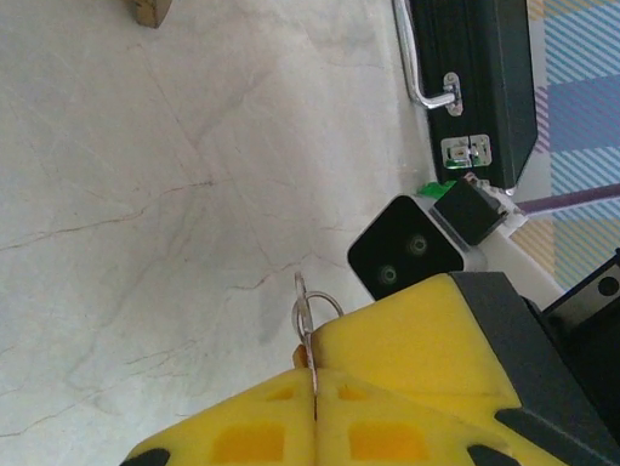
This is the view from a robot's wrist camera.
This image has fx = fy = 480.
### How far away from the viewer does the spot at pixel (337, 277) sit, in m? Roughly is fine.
0.28 metres

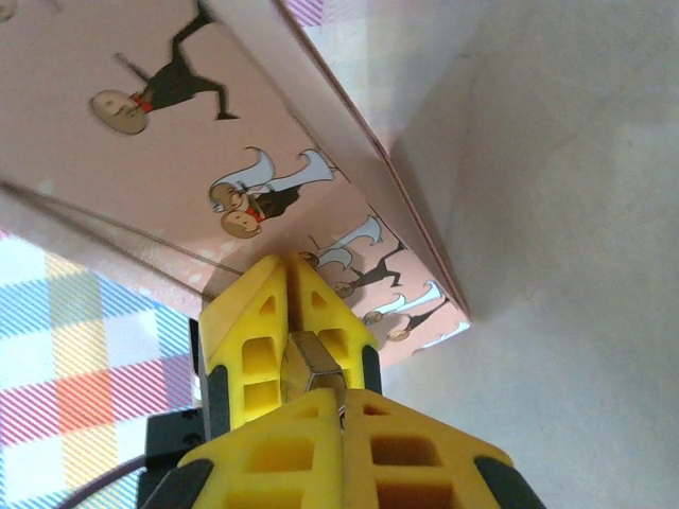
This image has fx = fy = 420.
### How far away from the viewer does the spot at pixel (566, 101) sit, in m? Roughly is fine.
0.14 metres

